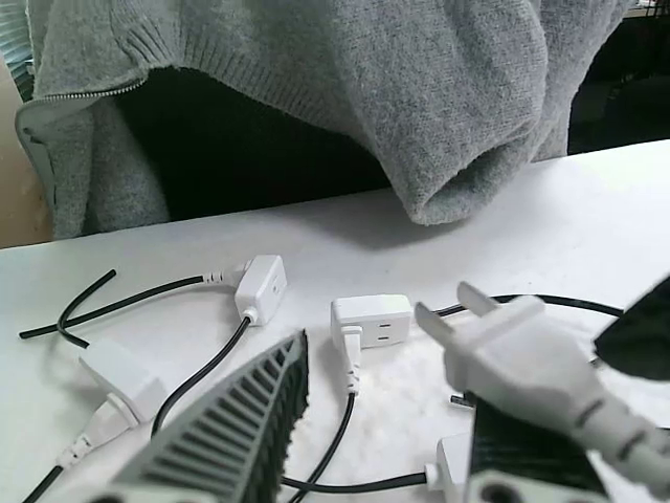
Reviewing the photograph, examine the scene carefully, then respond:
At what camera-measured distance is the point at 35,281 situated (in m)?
0.315

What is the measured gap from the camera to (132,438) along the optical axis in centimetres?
22.6

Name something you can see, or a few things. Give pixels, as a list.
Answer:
- white two-prong plug (513, 357)

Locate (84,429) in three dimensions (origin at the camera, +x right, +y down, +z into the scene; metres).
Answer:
(-0.115, 0.086, 0.226)

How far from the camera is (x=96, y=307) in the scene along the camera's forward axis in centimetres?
29.5

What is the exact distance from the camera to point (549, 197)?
1.224 ft

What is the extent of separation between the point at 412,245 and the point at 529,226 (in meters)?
0.089

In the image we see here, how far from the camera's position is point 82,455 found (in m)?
0.217

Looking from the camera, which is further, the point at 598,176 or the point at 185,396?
the point at 598,176

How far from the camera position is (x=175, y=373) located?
25.2 centimetres

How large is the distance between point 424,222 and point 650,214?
0.568ft

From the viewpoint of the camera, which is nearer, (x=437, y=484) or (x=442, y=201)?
(x=437, y=484)

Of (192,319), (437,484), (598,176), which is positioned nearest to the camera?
(437,484)

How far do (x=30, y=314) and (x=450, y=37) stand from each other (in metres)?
0.312

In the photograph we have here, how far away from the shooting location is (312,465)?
0.211 meters

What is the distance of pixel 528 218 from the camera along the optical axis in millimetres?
352

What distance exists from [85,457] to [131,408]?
0.028 metres

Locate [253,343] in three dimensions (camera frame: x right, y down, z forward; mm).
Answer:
(-41, 54, 267)
